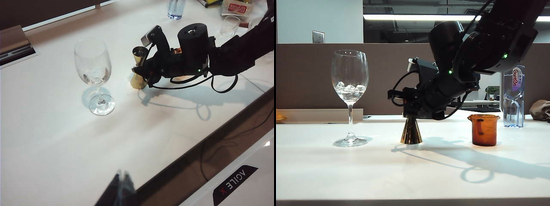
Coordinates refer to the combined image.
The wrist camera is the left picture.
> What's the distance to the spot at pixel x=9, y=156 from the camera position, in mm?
about 465 millimetres
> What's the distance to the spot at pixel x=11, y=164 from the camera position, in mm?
about 456 millimetres
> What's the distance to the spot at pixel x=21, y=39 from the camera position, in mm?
about 700 millimetres
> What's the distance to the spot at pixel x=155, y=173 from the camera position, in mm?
about 456 millimetres
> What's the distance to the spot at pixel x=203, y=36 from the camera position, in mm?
about 399 millimetres
